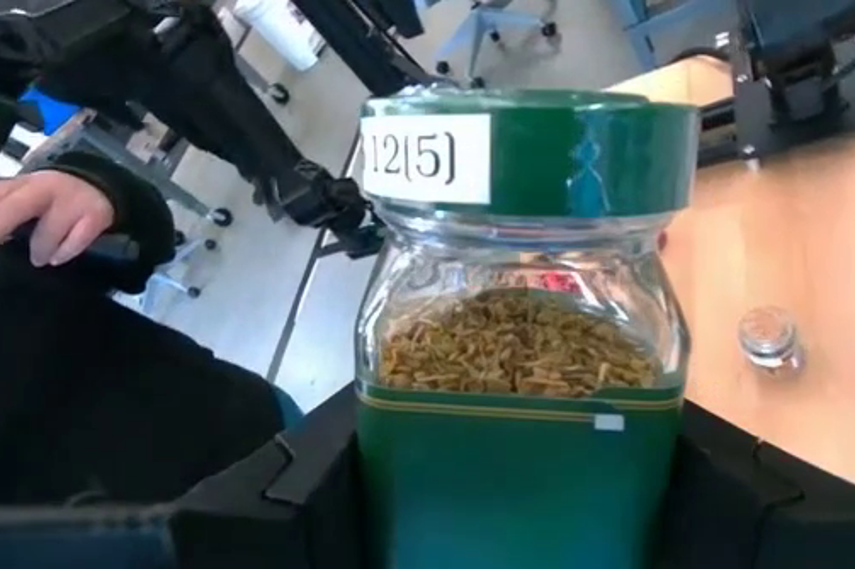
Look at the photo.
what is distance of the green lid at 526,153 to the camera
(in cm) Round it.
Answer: It's roughly 6 centimeters from the lens.
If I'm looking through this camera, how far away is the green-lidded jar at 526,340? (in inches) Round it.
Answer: I'd estimate 3 inches.
